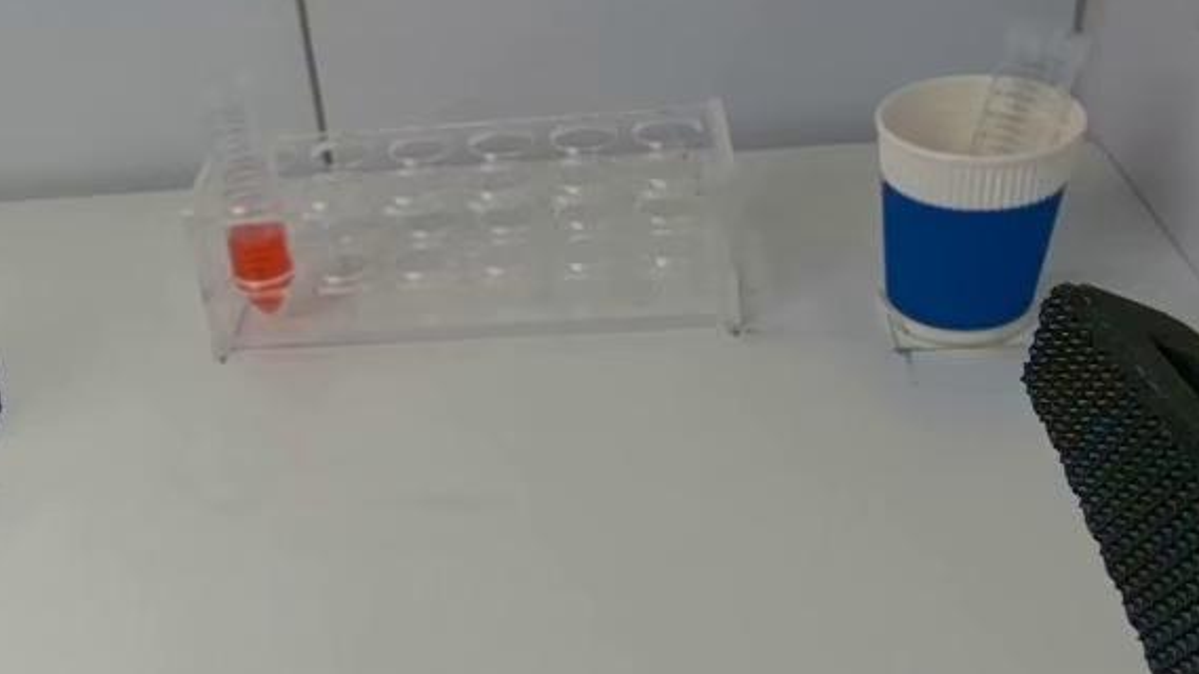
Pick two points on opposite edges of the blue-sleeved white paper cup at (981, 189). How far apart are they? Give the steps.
Actual span ~ 10.9 cm
Edges: (981, 74), (981, 342)
Span in the image = 342 - 74 = 268 px
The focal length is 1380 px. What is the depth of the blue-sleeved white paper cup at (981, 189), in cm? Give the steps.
Distance = focal length * actual span / span in the image = 1380 * 10.9 / 268 = 56.1 cm
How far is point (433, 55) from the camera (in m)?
0.736
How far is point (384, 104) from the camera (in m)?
0.756
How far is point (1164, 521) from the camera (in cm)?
10.5
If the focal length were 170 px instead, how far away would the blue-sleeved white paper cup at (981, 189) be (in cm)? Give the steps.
Distance = focal length * actual span / span in the image = 170 * 10.9 / 268 = 6.9 cm
